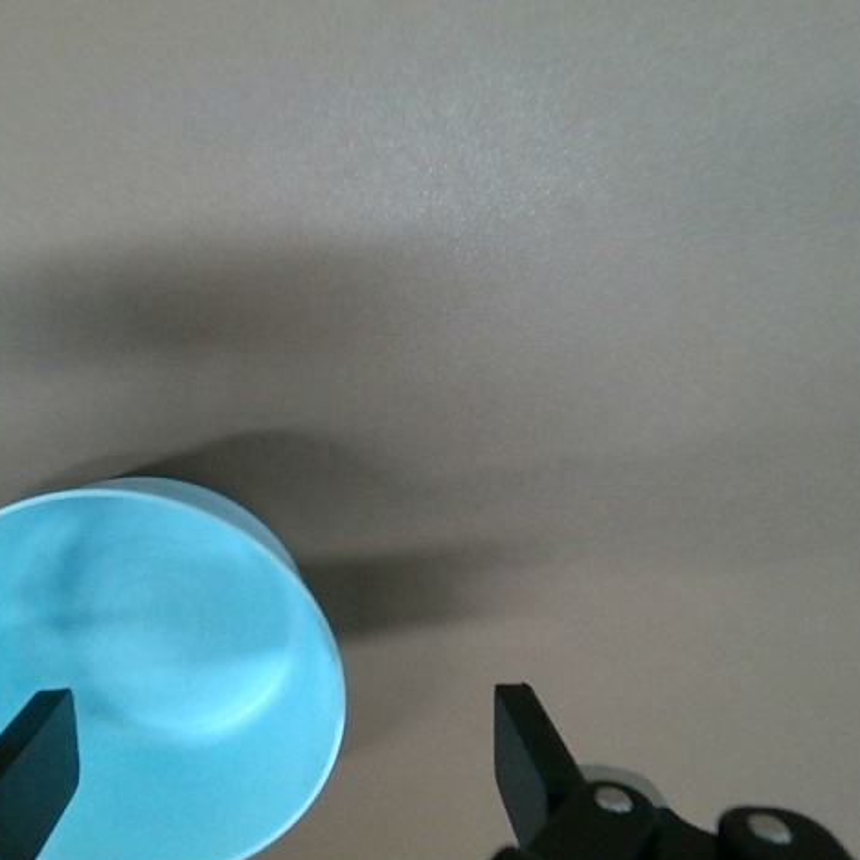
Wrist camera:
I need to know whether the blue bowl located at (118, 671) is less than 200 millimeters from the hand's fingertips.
yep

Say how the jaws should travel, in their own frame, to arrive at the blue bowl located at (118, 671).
60 millimeters left, 24 millimeters down, 69 millimeters forward

